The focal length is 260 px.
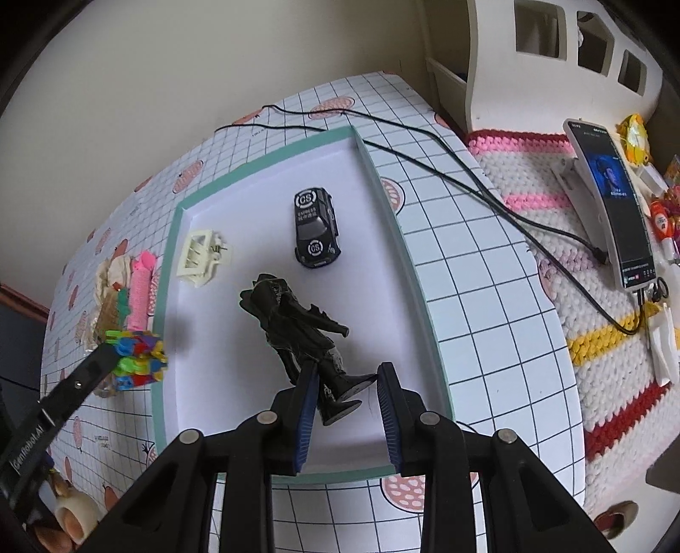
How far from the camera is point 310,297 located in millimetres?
197

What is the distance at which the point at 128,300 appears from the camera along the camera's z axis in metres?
0.24

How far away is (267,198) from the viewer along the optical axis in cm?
25.2

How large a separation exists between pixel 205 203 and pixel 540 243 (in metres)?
0.35

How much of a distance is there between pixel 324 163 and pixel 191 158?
0.31 metres

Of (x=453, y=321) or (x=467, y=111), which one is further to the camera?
(x=467, y=111)

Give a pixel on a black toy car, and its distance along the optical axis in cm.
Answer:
(315,228), 18.9 cm

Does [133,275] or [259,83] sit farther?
[259,83]

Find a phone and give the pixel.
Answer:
[612,200]

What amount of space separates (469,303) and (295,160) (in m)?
0.22

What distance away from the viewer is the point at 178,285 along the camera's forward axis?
243 mm

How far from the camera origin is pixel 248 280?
0.22m

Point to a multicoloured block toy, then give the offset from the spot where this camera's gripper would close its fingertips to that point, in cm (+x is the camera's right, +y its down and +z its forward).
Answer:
(140, 362), offset (-13.0, 0.3, -0.4)

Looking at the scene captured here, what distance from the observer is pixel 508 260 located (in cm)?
16.8

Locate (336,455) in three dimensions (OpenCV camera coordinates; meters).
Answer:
(-0.005, 0.102, 0.151)

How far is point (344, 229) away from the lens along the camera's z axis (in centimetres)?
21.2

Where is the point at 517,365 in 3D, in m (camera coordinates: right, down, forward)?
(0.114, 0.043, 0.143)

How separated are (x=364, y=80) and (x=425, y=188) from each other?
0.29 meters

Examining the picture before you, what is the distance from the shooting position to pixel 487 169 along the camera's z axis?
0.20m

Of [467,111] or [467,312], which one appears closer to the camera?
[467,312]

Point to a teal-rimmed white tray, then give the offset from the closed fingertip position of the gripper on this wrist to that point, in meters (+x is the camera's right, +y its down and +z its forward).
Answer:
(358, 206), offset (0.011, -0.118, 0.088)

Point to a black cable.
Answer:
(435,135)
